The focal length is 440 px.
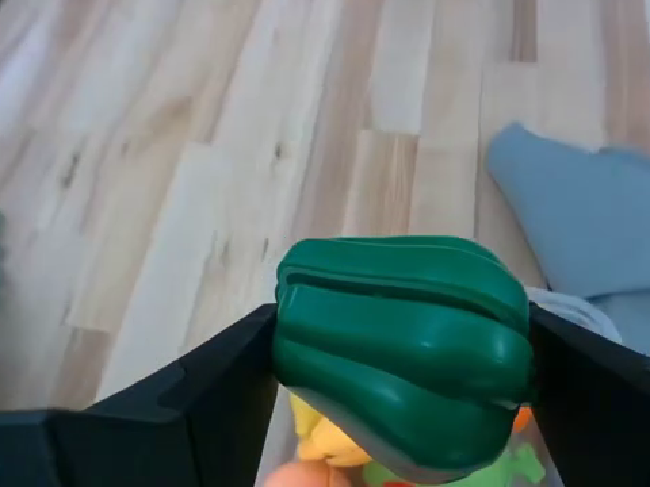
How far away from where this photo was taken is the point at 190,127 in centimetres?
34.8

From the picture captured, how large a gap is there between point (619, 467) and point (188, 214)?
0.295m

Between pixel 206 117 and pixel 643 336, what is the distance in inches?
13.02

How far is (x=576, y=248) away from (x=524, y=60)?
0.596 ft

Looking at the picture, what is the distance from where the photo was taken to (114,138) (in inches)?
13.82

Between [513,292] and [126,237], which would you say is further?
[126,237]

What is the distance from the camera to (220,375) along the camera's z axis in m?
0.071

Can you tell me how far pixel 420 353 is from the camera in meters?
0.075

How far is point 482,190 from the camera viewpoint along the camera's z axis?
0.302 m

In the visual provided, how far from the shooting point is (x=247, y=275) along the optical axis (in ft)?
0.967

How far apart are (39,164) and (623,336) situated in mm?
413

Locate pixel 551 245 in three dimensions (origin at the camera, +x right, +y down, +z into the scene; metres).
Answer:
(0.133, 0.001, 0.248)

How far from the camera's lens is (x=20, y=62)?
393 mm

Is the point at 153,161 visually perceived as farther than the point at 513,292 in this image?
Yes

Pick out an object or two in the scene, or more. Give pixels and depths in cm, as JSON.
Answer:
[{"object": "dark green vegetable", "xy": [400, 355], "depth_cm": 7.7}]

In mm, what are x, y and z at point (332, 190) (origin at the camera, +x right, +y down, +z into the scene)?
(6, -38, 314)

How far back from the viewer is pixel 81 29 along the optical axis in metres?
0.404
